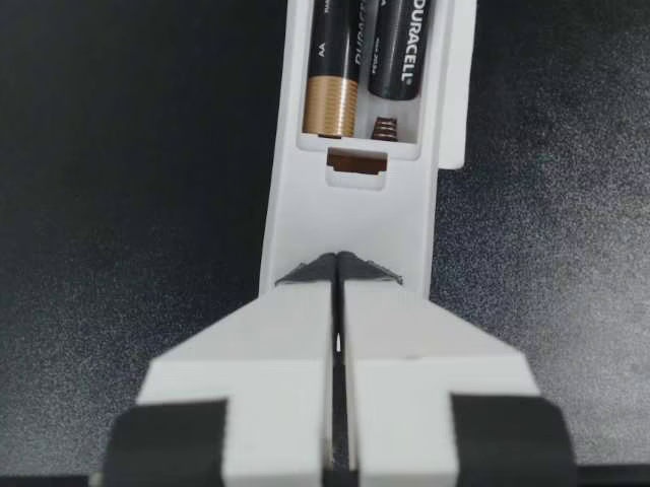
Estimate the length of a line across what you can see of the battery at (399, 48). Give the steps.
True size ≈ 1.4 cm
Edge pixels: (373, 45), (425, 51)
Size in the image = √((425 − 373)² + (51 − 45)²) = 52 px
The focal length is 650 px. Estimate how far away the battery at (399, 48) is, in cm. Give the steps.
Distance = focal length × true size ÷ size in the image = 650 × 1.4 ÷ 52 = 17.5 cm
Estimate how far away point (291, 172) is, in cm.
16.3
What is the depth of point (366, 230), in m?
0.16
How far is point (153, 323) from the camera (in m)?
0.19
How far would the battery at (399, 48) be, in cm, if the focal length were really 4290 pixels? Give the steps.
Distance = focal length × true size ÷ size in the image = 4290 × 1.4 ÷ 52 = 115.5 cm
